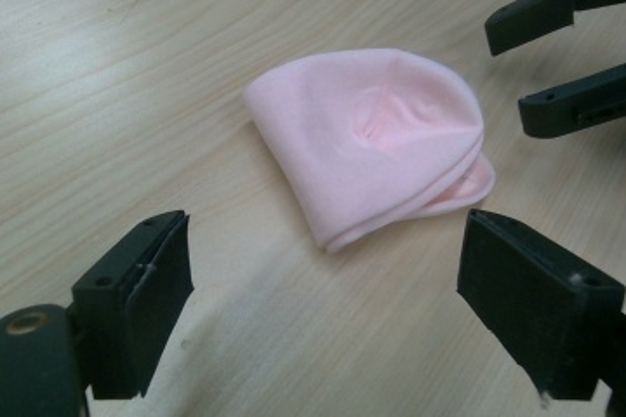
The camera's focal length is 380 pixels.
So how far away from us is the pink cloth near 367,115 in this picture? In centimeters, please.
17.4
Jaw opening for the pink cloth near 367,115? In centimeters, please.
9.0
